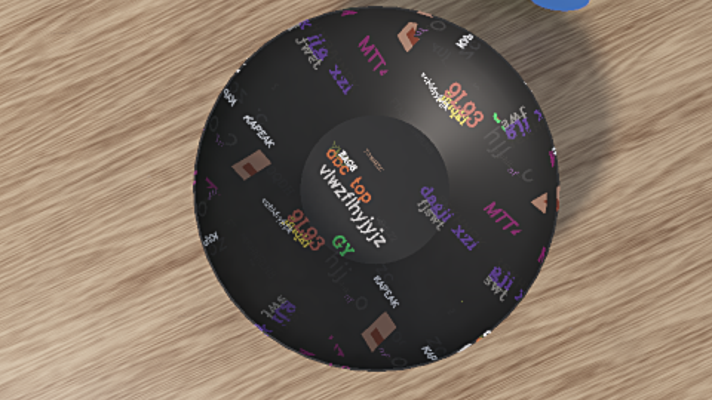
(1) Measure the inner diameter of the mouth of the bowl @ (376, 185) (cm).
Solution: 17.5 centimetres
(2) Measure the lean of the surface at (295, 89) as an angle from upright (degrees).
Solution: 48 degrees
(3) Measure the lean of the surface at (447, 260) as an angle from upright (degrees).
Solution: 52 degrees
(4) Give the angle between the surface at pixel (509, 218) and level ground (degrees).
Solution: 43 degrees
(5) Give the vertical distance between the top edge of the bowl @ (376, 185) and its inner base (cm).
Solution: 4.4 centimetres
